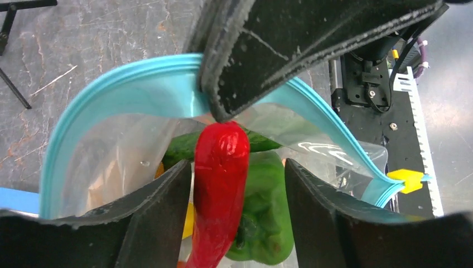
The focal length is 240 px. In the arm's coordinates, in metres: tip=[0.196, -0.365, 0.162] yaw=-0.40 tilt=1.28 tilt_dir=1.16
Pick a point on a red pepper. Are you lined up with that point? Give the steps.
Red pepper: pixel (222, 147)
Going straight down, the gripper lands at: (237, 164)
Gap right in the image ≈ -0.008 m
Gap up in the image ≈ 0.001 m
Image right, in the arm's axes = (cos(yaw), sin(yaw)) = (cos(-0.40), sin(-0.40)) = (0.921, -0.389)
Image up, in the arm's axes = (-sin(yaw), cos(yaw)) = (0.389, 0.921)
Move = gap right · image right + gap up · image up = -0.008 · (0.921, -0.389) + 0.001 · (0.389, 0.921) = (-0.007, 0.004) m
Target = tip + move = (0.196, -0.365) + (-0.007, 0.004) = (0.189, -0.361) m
Length of the move = √((-0.007)² + 0.004²) = 0.008 m
Lined up (within 0.02 m)? 0.008 < 0.02, so yes
